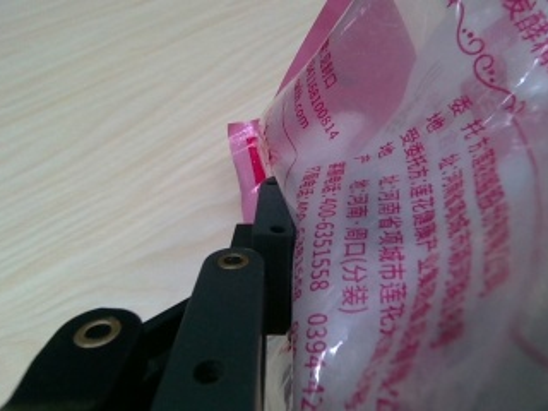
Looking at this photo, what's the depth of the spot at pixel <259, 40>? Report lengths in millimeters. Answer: 272 millimeters
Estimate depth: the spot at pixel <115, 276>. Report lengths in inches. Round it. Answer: 7 inches
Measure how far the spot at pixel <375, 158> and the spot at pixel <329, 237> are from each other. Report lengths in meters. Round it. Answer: 0.02 meters
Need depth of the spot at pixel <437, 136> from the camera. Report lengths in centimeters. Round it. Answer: 8 centimeters
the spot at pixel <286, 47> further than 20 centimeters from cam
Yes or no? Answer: Yes
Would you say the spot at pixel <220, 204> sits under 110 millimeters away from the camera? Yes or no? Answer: No
